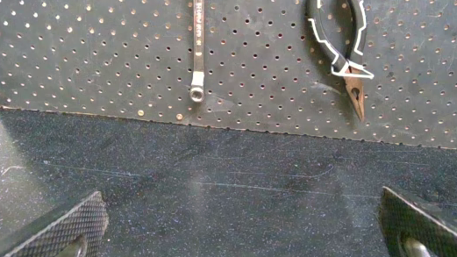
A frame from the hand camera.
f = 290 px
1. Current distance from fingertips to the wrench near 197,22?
25.7 centimetres.
